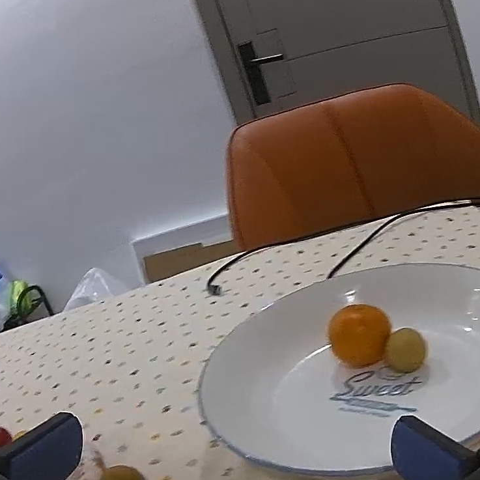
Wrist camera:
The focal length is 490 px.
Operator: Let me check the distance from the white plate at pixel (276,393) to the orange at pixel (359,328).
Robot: 6.7 centimeters.
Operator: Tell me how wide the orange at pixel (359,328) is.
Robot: 3.9 centimeters.
